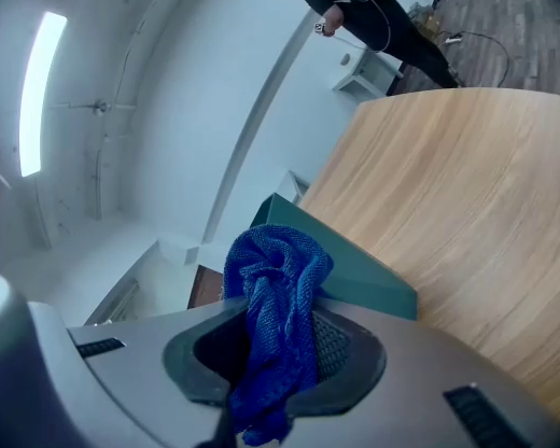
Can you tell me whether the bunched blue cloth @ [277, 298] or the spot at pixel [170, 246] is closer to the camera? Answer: the bunched blue cloth @ [277, 298]
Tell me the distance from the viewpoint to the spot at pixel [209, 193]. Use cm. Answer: ~218.6 centimeters
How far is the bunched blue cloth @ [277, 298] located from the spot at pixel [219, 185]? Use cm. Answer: ~228.9 centimeters
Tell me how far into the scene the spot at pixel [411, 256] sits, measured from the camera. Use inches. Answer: ~10.3 inches
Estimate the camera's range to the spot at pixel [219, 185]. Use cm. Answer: ~213.8 centimeters
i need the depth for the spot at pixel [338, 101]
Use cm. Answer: ~168.8 centimeters
